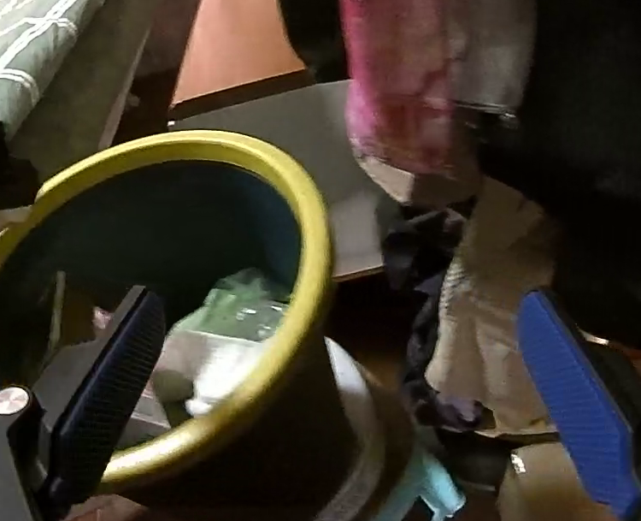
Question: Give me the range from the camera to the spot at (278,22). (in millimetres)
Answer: approximately 725 millimetres

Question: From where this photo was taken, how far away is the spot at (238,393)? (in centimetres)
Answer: approximately 20.0 centimetres

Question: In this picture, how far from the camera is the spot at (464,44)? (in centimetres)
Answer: approximately 19.8 centimetres

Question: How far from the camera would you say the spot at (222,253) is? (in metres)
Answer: approximately 0.371 metres

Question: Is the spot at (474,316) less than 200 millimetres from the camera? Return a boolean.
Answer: false

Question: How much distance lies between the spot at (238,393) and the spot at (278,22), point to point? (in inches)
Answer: approximately 26.1 inches

